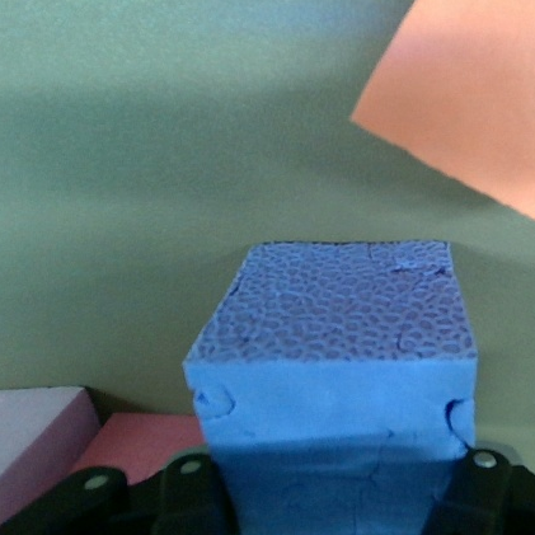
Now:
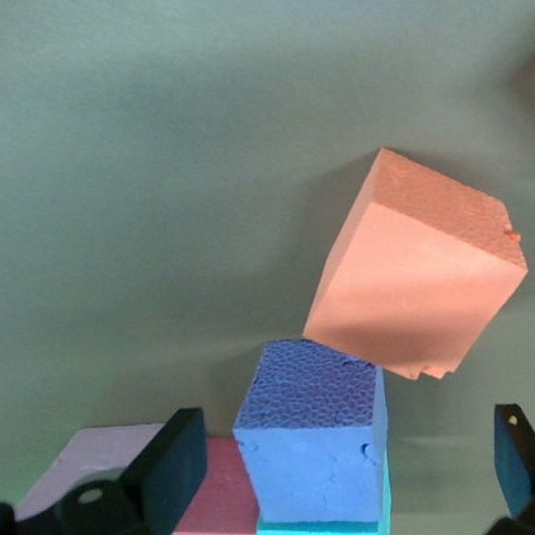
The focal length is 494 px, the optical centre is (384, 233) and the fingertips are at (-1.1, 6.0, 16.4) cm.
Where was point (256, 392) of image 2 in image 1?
[232, 306]
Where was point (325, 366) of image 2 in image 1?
[361, 273]
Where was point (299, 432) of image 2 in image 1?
[323, 369]
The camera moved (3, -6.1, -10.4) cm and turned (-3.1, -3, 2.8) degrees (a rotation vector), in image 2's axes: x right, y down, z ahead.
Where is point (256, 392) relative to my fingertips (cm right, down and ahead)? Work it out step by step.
In image 1: (232, 306)
Lens distortion: small
Corrected for the turn = (232, 306) rotated by (3.1, 3, -2.8) degrees = (264, 285)
Disparity in y = 285 - 392 = -107 px
Pixels from centre = 285 - 233 = 52 px
Depth = (focal length · move down - pixels from centre · move ahead) / disparity = (494 · (-6.1) - 52 · (-10.4)) / (-107) = (-3013.4 - (-540.8)) / (-107) = -2472.6 / (-107) = 23.1 cm
Right of the camera = (x - centre x) · depth / focal length = (256 - 384) · 23.1 / 494 = -6.0 cm
Down from the camera = (y - centre y) · depth / focal length = (392 - 233) · 23.1 / 494 = 7.4 cm
From the fingertips = (right, down, depth) - fingertips = (-6.0, 7.4, 23.1) - (-1.1, 6.0, 16.4) = (-4.9, 1.4, 6.7) cm
If I closed now, would that point be between the fingertips? no
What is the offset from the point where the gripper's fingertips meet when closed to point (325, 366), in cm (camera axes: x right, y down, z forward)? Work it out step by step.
In image 1: (361, 273)
Lens distortion: small
Corrected for the turn = (361, 273) rotated by (3.1, 3, -2.8) degrees = (388, 247)
Disparity in y = 247 - 366 = -119 px
Pixels from centre = 247 - 233 = 14 px
Depth = (focal length · move down - pixels from centre · move ahead) / disparity = (494 · (-6.1) - 14 · (-10.4)) / (-119) = (-3013.4 - (-145.6)) / (-119) = -2867.8 / (-119) = 24.1 cm
Right of the camera = (x - centre x) · depth / focal length = (325 - 384) · 24.1 / 494 = -2.9 cm
Down from the camera = (y - centre y) · depth / focal length = (366 - 233) · 24.1 / 494 = 6.5 cm
From the fingertips = (right, down, depth) - fingertips = (-2.9, 6.5, 24.1) - (-1.1, 6.0, 16.4) = (-1.8, 0.5, 7.7) cm
If I closed now, would that point be between the fingertips? no
